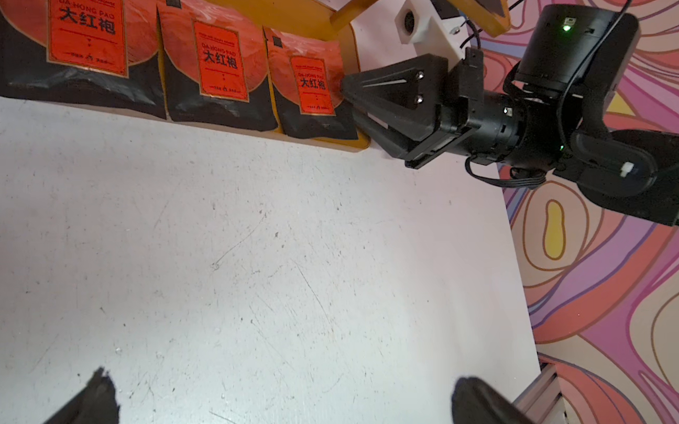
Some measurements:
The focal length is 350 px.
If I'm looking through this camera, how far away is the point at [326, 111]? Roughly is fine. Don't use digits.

Twelve inches.

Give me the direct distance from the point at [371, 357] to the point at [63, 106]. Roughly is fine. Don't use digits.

Eleven inches.

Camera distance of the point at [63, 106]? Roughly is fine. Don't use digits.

Six inches.

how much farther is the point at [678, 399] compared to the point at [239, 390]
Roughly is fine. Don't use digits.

Fourteen inches.

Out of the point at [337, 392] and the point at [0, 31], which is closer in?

The point at [0, 31].

